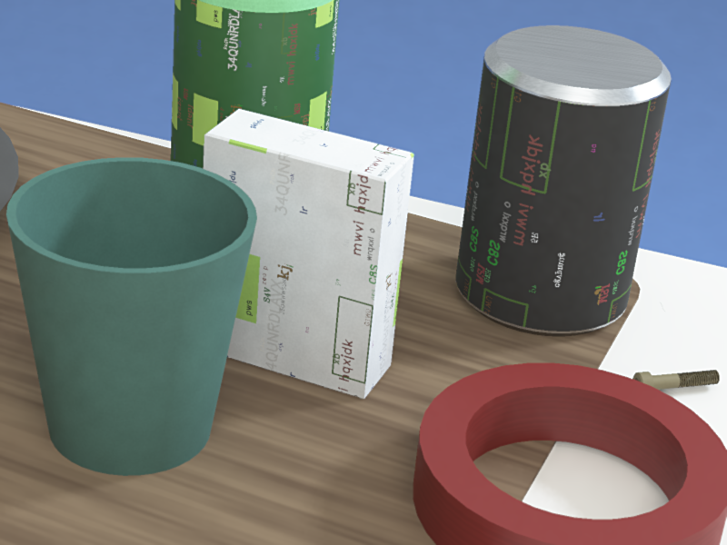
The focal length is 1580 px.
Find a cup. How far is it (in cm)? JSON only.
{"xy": [130, 325], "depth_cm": 50.3}
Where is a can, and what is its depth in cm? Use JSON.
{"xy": [560, 178], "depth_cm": 60.8}
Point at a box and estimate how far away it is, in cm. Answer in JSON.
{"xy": [316, 248], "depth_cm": 57.4}
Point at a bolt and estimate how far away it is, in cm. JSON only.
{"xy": [678, 379], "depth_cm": 61.9}
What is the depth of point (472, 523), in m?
0.506
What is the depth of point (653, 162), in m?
0.629
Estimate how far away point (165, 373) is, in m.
0.520
